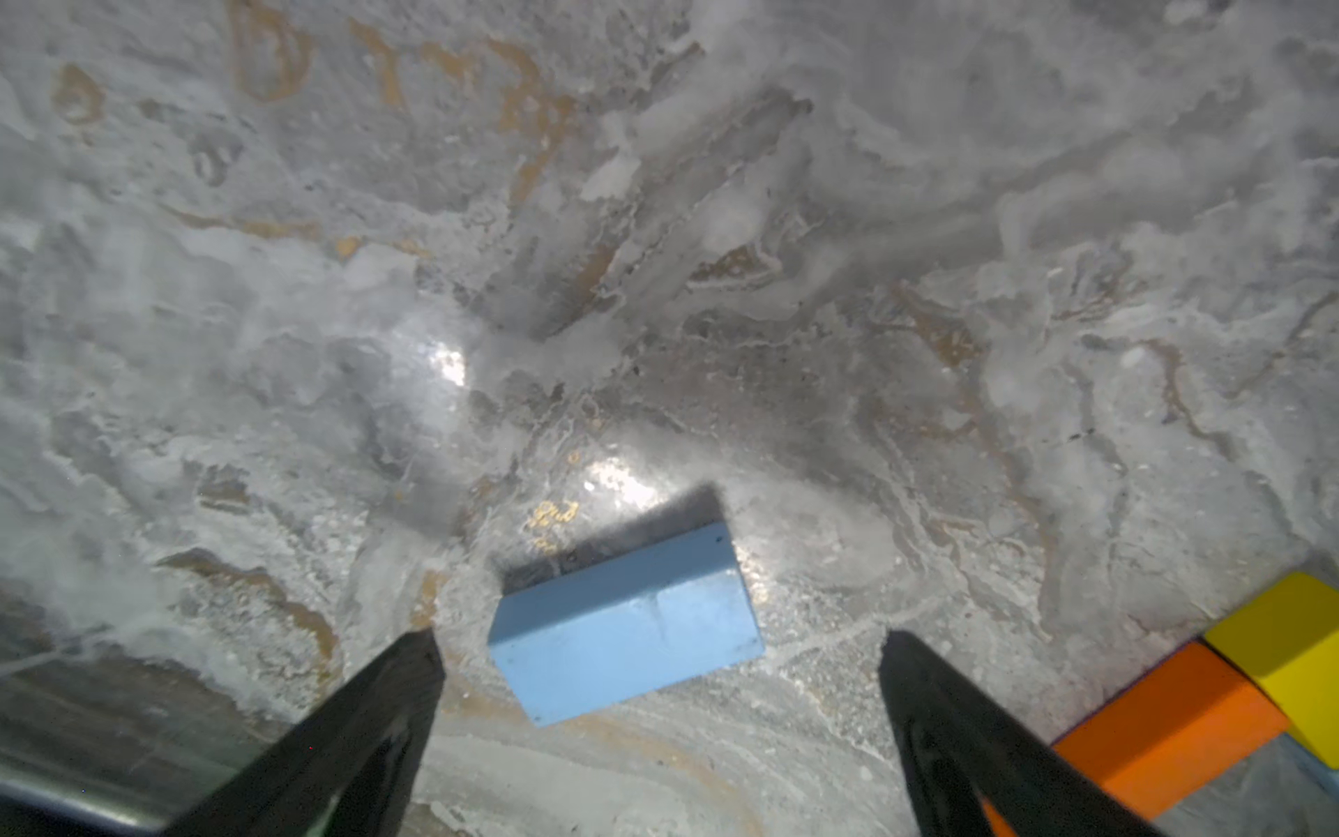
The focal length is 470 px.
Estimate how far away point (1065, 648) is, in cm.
13.9
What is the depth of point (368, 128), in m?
0.09
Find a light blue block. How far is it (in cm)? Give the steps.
Position in the image: (639, 623)
Edge pixels: (499, 668), (744, 587)
Size in the image = √((744 - 499)² + (668 - 587)²) = 258 px
Physical size ≈ 6.0 cm
Distance from the camera = focal length · physical size / size in the image = 470 · 6.0 / 258 = 10.9 cm
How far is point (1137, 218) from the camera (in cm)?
9.7
